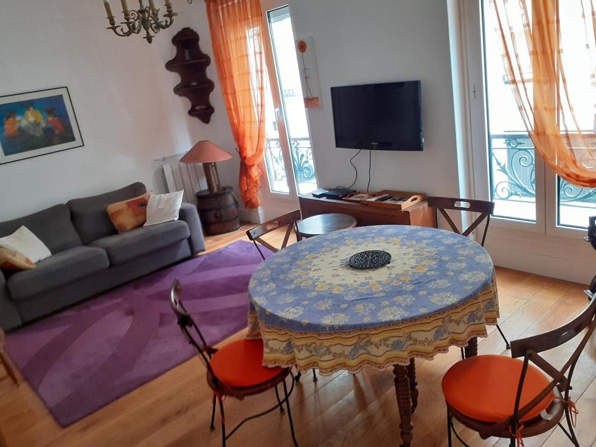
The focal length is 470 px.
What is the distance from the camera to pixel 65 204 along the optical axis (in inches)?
192

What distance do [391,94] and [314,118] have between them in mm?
1015

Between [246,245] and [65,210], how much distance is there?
6.02 ft

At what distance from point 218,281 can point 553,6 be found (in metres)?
3.21

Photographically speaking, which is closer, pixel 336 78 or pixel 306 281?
pixel 306 281

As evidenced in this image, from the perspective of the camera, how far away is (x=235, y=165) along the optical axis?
5.99 meters

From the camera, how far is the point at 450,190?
368 cm

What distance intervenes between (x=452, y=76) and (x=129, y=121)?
3603 millimetres

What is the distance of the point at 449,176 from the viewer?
367 cm

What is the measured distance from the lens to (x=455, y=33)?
3356 millimetres

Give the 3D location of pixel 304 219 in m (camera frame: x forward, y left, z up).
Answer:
(4.21, -0.06, 0.04)

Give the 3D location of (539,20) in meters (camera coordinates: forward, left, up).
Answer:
(2.75, -1.41, 1.19)

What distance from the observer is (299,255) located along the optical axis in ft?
8.22

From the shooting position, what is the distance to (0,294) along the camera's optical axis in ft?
12.5

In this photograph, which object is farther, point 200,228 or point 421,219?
point 200,228

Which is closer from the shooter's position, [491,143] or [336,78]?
[491,143]

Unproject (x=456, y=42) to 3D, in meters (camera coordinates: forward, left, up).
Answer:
(3.38, -1.14, 1.30)

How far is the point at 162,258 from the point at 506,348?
3.26 m

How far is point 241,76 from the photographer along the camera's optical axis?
16.5 feet

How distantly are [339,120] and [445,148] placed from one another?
104cm

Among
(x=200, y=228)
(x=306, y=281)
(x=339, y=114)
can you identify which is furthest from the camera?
(x=200, y=228)

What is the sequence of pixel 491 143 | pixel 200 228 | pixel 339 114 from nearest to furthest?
pixel 491 143 < pixel 339 114 < pixel 200 228

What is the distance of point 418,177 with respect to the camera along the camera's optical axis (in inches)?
154
